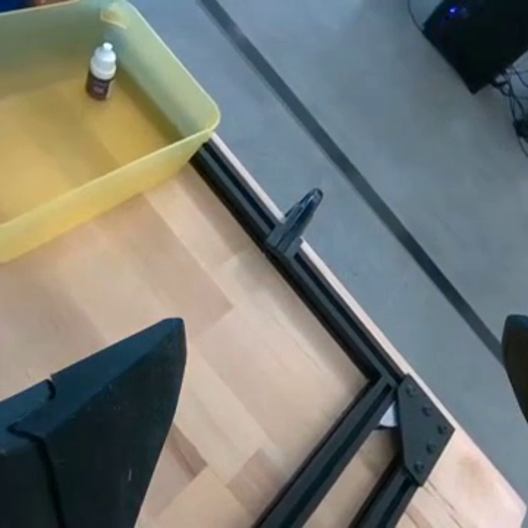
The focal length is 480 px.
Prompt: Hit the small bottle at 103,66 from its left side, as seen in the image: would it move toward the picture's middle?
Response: yes

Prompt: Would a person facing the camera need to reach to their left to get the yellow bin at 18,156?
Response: no

